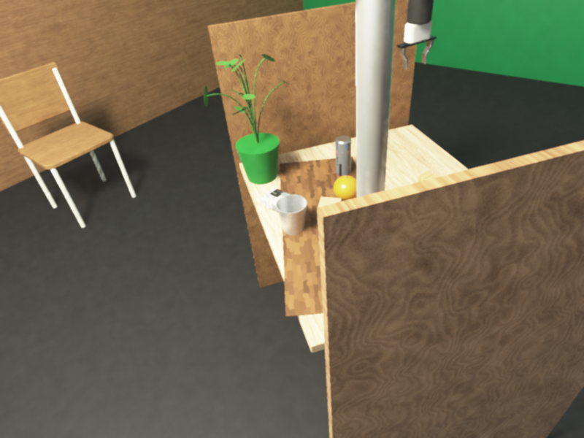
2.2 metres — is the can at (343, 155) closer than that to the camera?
Yes
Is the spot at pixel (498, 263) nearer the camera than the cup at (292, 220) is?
Yes
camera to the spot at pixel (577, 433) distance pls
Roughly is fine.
1.4 metres
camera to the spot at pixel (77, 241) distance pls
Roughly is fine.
2.4 metres
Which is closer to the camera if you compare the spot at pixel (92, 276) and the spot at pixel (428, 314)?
The spot at pixel (428, 314)
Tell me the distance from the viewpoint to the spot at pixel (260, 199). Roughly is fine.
1.3 metres
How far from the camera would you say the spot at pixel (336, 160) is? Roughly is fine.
1.4 metres
